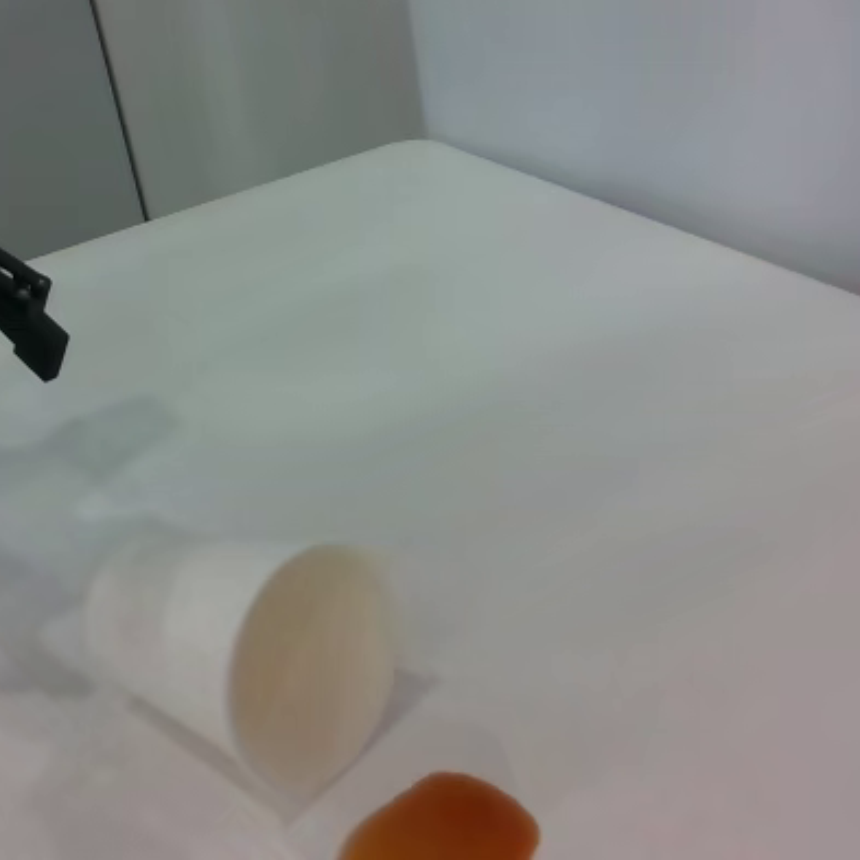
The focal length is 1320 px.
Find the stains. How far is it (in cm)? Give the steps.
Position in the image: (440, 821)
Edges: (368, 816), (532, 816)
Span in pixels = 532 - 368 = 164 px
Actual span ≈ 4.7 cm
Depth = focal length × actual span / span in pixels = 1320 × 4.7 / 164 = 37.8 cm
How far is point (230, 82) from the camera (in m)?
1.49
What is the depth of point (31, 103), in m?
1.75
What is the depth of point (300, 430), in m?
0.61
